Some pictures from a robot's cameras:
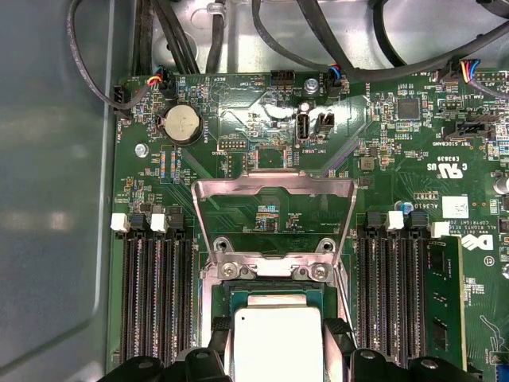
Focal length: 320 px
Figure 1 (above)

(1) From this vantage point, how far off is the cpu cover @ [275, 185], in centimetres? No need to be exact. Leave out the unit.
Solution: 17
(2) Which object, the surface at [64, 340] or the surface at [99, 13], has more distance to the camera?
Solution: surface at [99, 13]
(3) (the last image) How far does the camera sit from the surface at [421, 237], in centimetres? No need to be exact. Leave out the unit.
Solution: 15
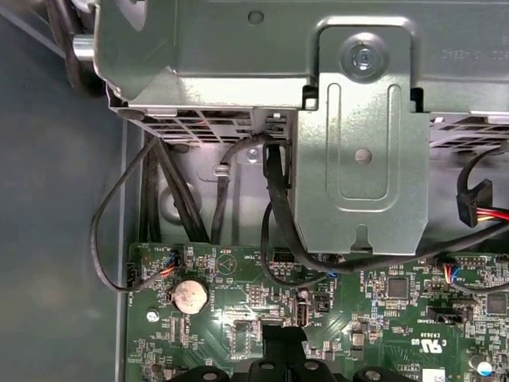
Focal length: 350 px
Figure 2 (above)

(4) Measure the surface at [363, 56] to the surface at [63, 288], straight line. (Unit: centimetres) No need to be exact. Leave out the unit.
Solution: 16
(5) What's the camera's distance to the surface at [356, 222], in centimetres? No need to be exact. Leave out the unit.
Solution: 12
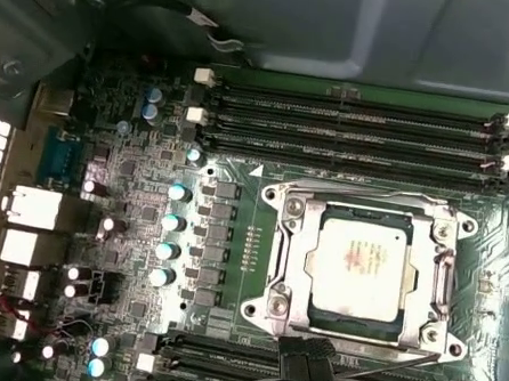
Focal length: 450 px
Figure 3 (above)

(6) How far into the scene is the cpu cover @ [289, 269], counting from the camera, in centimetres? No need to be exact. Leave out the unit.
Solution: 21
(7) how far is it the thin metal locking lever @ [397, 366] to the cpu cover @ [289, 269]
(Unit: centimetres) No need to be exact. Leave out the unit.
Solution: 6
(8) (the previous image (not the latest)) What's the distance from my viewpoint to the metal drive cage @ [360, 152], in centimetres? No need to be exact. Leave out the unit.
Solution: 13
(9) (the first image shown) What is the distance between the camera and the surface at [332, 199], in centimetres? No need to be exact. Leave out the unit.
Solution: 17
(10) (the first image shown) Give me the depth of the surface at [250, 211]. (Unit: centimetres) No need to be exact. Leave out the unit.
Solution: 17
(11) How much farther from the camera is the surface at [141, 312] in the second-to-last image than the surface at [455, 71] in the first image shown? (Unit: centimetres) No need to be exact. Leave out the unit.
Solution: 5
